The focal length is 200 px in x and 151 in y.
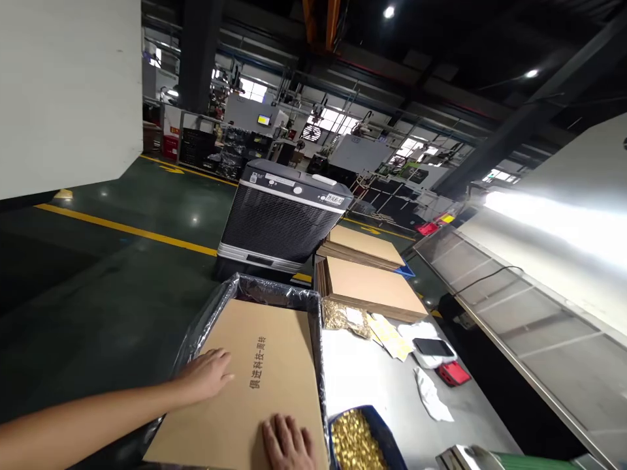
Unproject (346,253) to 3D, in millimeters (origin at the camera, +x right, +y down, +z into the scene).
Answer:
(192, 154, 1261)

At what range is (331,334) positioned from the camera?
0.815 meters

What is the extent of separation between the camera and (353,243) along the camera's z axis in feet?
5.166

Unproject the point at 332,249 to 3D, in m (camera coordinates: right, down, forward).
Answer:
(0.108, 0.122, 1.269)

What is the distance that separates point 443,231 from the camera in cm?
148.3

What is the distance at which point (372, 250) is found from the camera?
1507 millimetres

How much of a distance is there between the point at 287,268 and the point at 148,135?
5391mm

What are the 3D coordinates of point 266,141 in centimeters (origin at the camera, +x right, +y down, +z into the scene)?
(-76.8, -199.3, 319.3)

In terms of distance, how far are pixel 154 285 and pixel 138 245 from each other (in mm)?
550

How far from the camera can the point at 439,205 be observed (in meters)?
5.283

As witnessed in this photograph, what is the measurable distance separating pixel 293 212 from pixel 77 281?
62.77 inches

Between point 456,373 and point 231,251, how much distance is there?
1319 mm

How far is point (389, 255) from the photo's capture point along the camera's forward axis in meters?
1.438

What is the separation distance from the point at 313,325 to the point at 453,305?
40.40 inches

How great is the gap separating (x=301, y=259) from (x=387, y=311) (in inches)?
23.74

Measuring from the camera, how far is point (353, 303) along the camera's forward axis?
96.3 centimetres

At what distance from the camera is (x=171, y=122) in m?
3.292

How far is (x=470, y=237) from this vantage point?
1.317m
